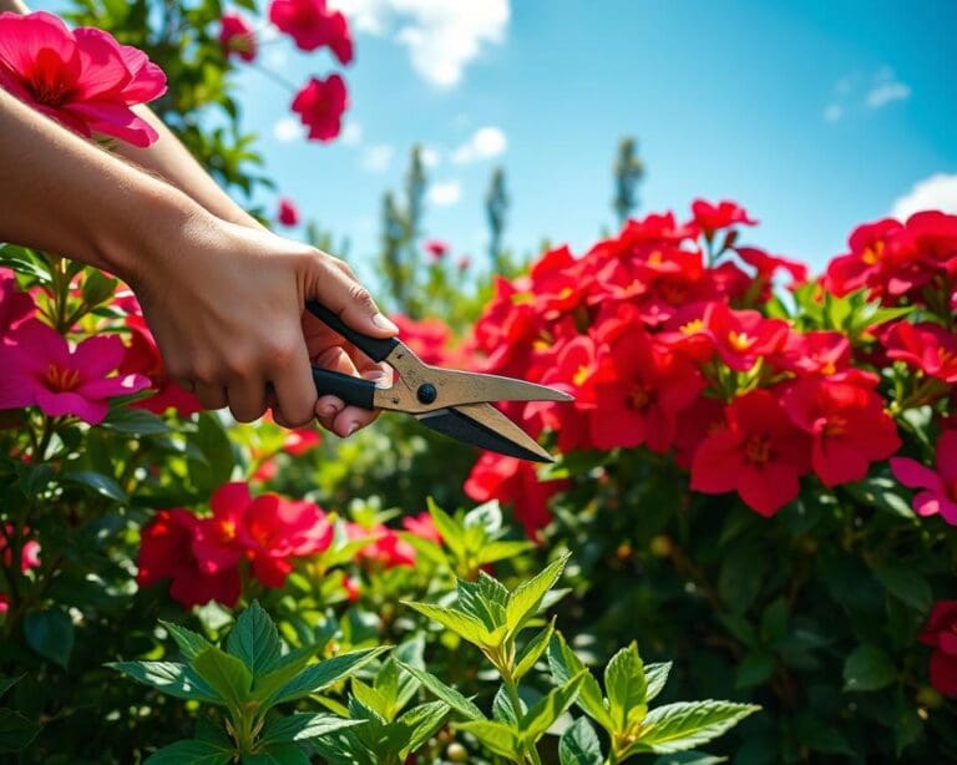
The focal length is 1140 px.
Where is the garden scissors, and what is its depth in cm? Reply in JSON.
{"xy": [438, 393], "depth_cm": 60.6}
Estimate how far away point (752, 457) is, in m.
0.655
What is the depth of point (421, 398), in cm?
60.4
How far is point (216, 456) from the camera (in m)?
0.696
